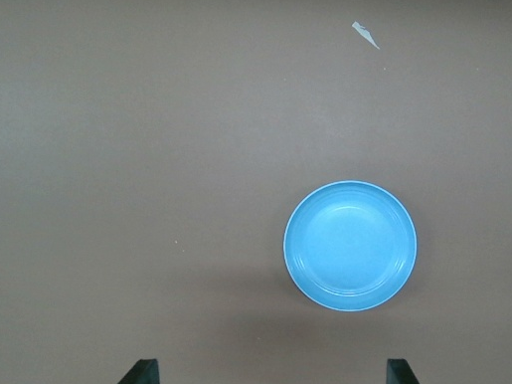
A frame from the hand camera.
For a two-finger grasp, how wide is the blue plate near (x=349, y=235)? 19.6 centimeters
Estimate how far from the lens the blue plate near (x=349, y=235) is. 59.1 centimeters
